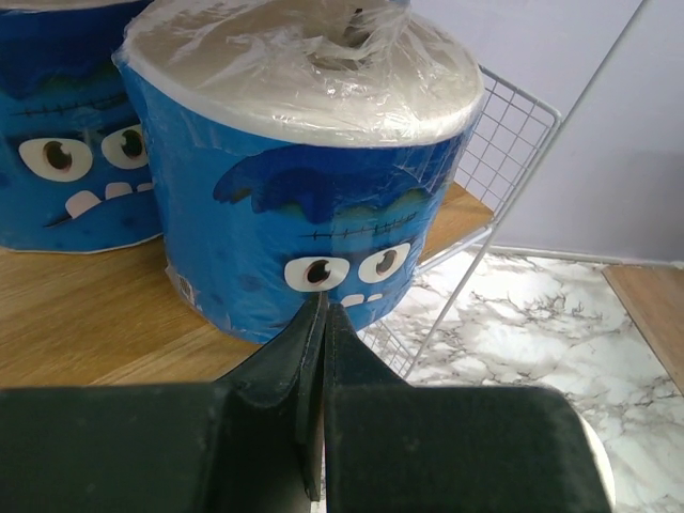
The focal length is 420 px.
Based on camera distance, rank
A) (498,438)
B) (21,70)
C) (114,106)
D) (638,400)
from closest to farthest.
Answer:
1. (498,438)
2. (21,70)
3. (114,106)
4. (638,400)

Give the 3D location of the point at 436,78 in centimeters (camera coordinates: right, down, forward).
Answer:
(2.6, -5.2, 11.9)

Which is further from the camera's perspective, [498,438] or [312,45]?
[312,45]

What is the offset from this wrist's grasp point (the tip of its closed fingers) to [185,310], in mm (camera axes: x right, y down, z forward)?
(-61, 2, 26)

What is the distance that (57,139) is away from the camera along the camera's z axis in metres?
0.144

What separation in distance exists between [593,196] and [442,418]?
0.667m

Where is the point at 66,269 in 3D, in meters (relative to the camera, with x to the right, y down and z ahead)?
(-0.118, 0.003, 0.176)

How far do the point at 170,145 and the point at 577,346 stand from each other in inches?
22.71

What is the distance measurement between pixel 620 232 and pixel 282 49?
2.311 ft

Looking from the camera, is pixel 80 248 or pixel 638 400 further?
pixel 638 400

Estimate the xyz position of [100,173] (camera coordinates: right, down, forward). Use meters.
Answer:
(-0.094, -0.034, 0.161)

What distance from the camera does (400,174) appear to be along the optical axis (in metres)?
0.112

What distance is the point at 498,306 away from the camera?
0.563 meters

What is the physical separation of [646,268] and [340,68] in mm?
753

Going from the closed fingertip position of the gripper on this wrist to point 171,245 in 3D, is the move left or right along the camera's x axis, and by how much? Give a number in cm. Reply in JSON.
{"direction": "left", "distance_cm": 5.5}

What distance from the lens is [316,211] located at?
115 mm

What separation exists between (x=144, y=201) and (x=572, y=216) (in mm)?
613

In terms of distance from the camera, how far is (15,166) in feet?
0.480

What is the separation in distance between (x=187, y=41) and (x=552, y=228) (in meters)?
0.636

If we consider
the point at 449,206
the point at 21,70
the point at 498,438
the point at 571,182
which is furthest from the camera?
the point at 571,182

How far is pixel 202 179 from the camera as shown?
11.2 centimetres

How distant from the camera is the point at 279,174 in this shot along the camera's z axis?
0.105 meters

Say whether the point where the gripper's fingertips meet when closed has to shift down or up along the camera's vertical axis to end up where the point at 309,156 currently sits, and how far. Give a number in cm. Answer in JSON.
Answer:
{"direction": "up", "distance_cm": 4.4}

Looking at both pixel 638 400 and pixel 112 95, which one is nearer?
pixel 112 95

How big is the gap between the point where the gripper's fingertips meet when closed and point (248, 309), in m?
0.028

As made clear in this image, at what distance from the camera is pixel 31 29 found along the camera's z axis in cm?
11.7

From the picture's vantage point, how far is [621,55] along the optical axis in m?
0.442
